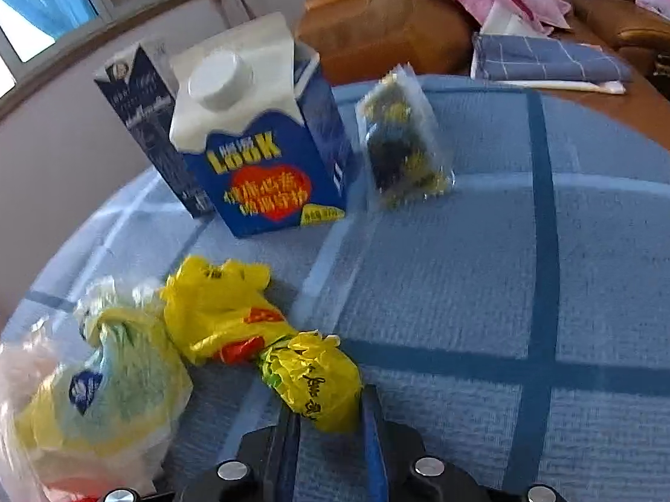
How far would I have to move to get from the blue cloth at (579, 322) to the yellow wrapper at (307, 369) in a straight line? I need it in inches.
4.0 inches
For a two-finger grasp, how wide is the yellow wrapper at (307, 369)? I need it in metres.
0.025 metres
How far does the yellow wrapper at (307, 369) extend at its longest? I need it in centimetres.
3.8 centimetres
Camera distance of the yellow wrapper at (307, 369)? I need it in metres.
0.117 metres
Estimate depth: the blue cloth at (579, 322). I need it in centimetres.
11.5 centimetres
